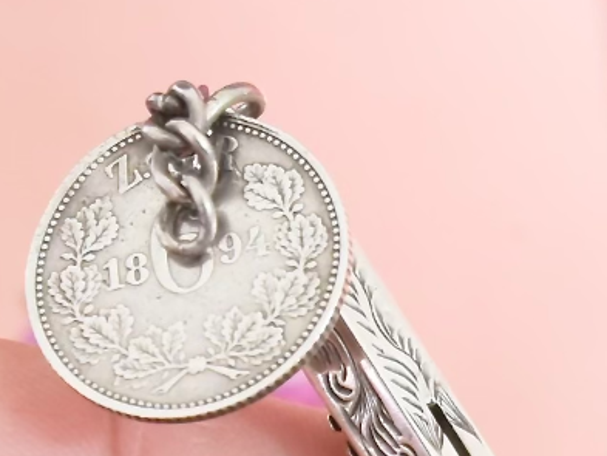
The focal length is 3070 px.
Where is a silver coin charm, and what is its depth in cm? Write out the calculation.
Location: (183, 302)
Opposite edges: (33, 331), (343, 223)
Size in the image = √((343 − 33)² + (331 − 223)²) = 328 px
Physical size ≈ 1.9 cm
Depth = focal length × physical size / size in the image = 3070 × 1.9 / 328 = 17.8 cm
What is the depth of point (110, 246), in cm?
18.1
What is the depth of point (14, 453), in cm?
19.8
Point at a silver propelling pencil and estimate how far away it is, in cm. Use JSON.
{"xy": [275, 300], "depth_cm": 17.8}
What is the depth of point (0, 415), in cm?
19.6
